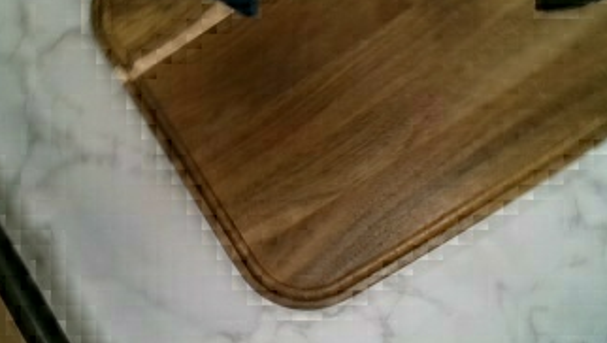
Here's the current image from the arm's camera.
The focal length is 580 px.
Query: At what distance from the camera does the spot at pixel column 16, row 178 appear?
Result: It's about 17.6 inches away.
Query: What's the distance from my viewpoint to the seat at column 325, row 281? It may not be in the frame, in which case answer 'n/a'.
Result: n/a
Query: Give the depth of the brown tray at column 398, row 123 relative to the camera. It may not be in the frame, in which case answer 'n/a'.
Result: It's 16.4 inches away.
